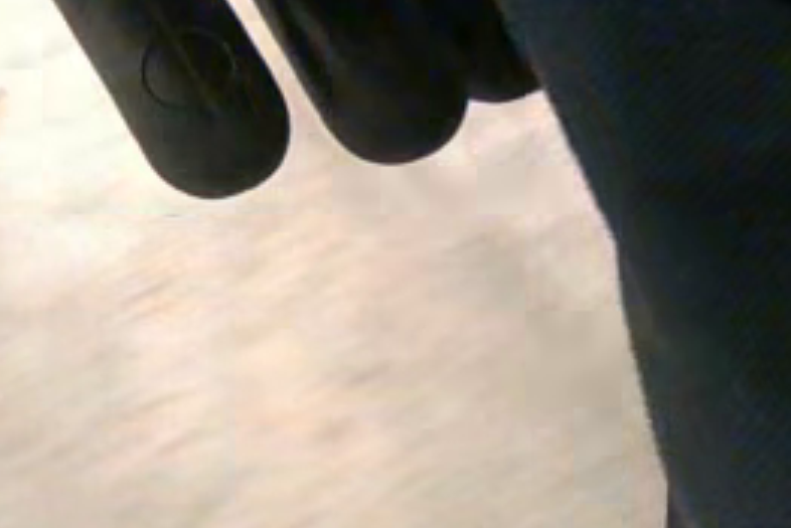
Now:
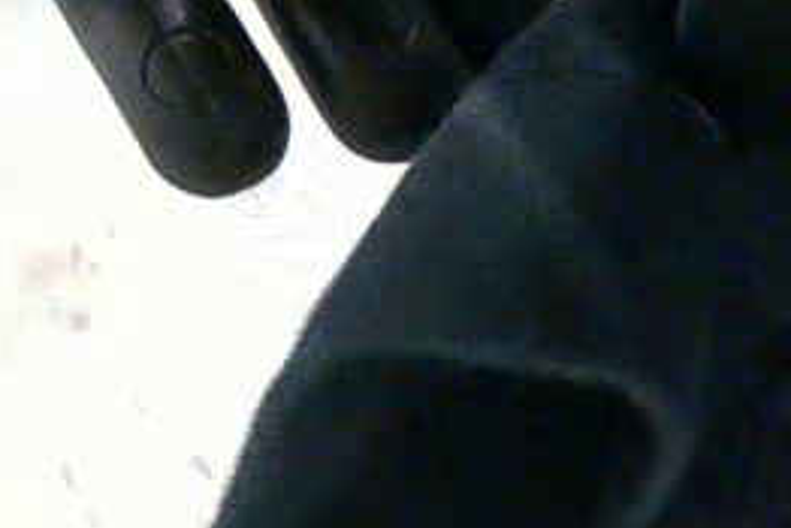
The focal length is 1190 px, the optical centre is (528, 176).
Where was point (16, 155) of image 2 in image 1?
out of view
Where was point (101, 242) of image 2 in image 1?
out of view
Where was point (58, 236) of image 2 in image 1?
out of view
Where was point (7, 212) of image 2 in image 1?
out of view
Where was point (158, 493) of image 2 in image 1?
out of view
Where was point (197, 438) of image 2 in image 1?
out of view
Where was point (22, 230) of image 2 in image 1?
out of view
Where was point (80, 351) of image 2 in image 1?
out of view
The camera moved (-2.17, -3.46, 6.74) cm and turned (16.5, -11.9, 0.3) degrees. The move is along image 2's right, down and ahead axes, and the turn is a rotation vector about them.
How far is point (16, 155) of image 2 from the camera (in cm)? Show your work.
Same point in image 1: out of view, so can't triangulate
Estimated depth: about 78.6 cm
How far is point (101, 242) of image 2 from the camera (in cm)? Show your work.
Same point in image 1: out of view, so can't triangulate
Estimated depth: about 72.7 cm
